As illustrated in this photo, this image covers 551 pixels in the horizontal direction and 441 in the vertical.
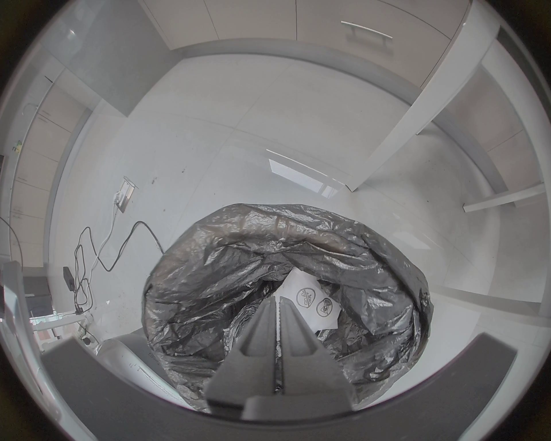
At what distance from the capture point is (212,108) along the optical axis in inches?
16.54

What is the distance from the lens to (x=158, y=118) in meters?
0.451

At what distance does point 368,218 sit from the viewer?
330 millimetres

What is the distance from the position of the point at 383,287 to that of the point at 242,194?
13.43 inches

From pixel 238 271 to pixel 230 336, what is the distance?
4.32 inches

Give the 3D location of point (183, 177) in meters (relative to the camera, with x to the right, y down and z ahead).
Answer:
(-0.276, -0.131, 0.391)

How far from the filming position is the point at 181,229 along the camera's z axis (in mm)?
370

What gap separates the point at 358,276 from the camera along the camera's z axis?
3.23 inches

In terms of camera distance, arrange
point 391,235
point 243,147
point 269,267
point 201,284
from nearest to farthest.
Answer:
point 201,284
point 269,267
point 391,235
point 243,147

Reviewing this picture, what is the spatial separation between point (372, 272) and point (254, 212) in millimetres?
83

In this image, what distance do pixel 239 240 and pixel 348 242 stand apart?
0.068m

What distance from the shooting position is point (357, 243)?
0.081 m

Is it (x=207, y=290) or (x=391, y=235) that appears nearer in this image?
(x=207, y=290)

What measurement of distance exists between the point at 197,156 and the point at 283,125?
0.272 metres

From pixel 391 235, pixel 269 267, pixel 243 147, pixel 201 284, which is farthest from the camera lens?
pixel 243 147

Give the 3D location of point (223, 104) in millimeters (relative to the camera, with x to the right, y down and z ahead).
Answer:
(-180, -403, 418)

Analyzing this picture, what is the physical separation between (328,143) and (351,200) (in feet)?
0.554

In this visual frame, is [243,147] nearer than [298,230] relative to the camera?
No

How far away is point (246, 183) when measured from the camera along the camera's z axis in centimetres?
36.9

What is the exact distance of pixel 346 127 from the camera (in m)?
0.366

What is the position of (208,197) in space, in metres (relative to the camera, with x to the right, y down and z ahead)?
(-0.181, -0.063, 0.374)

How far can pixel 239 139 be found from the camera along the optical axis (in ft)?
1.277

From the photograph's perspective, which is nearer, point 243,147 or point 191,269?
point 191,269
